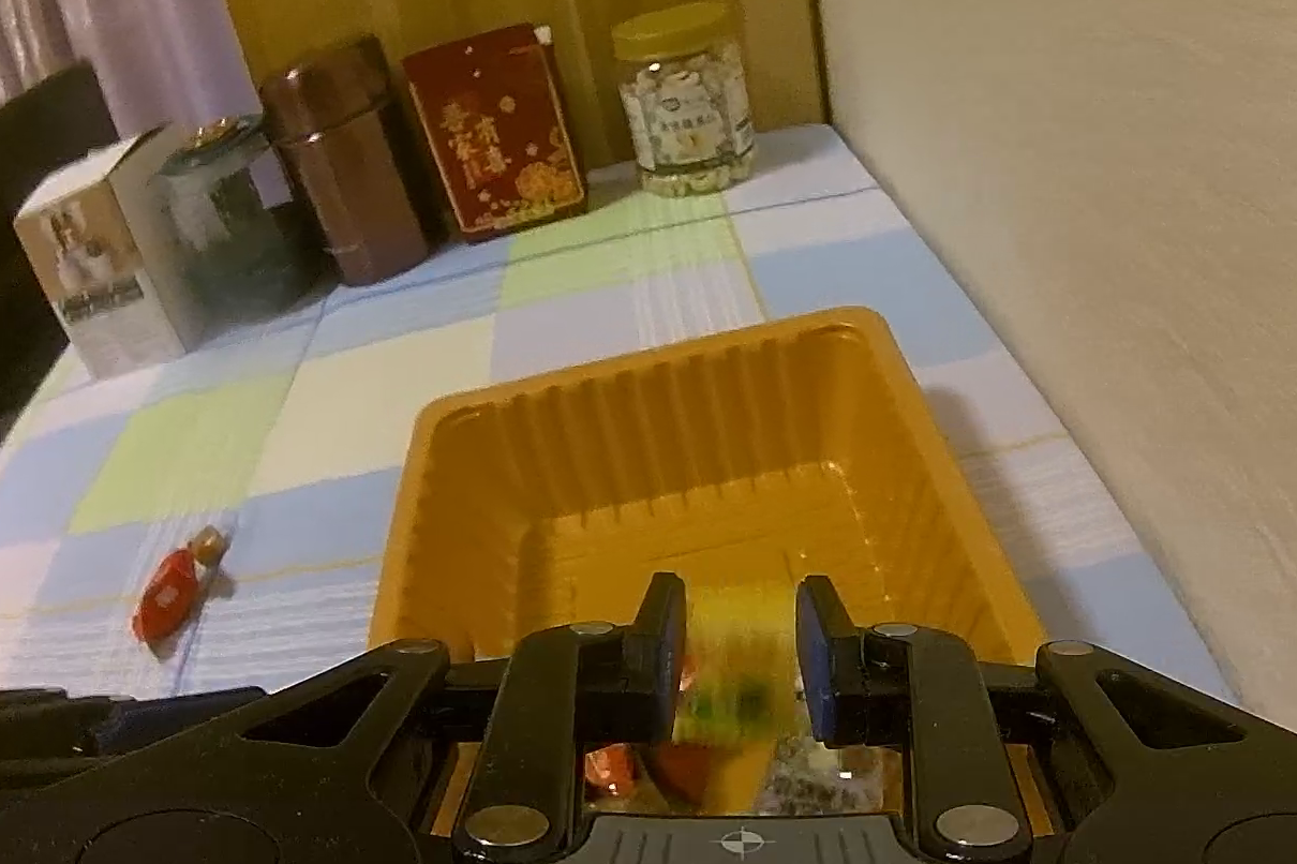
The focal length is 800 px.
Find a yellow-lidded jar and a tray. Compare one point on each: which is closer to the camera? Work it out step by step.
Yellow-lidded jar: pixel (680, 59), depth ≈ 56.6 cm
Tray: pixel (770, 456), depth ≈ 37.0 cm
Compare the depths: 37.0 < 56.6
Answer: tray
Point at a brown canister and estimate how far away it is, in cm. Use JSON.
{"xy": [334, 122], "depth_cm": 54.2}
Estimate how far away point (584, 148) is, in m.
0.688
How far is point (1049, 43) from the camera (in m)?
0.294
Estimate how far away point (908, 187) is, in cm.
54.5
